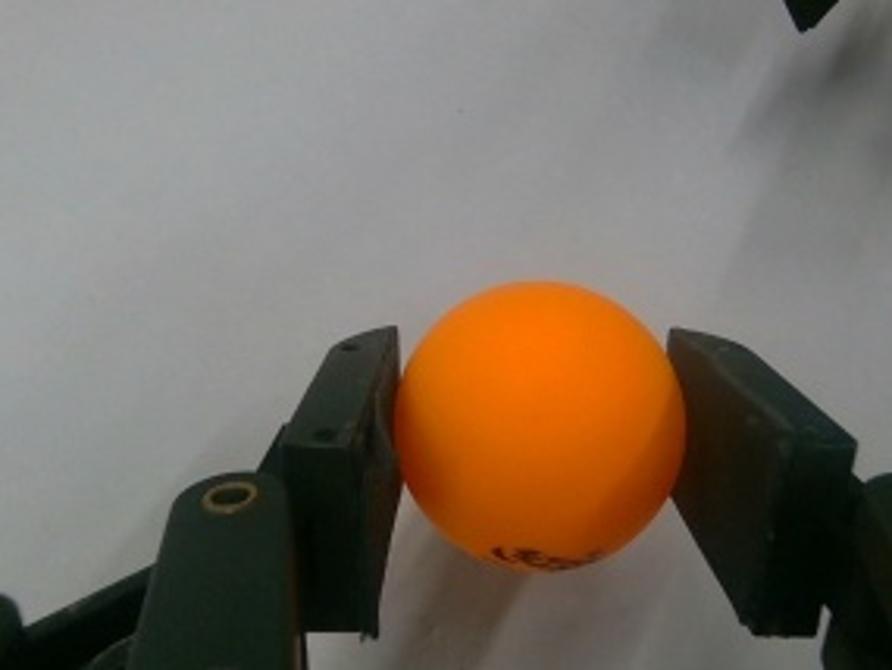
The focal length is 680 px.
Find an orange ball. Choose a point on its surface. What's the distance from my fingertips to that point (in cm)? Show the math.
Where the fingertips would meet: pixel (524, 388), depth ≈ 11.2 cm
Orange ball: pixel (539, 411), depth ≈ 7.9 cm
Forward = object depth - fingertip depth = 7.9 - 11.2 = -3.3 cm
Right of the fingertips ≈ -0.1 cm
Down from the fingertips ≈ 0.2 cm
Straight-line distance = √(forward² + right² + down²) = √((-3.3)² + (-0.1)² + 0.2²) = 3.3 cm
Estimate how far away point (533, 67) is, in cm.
19.4
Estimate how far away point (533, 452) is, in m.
0.078
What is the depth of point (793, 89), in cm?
19.4
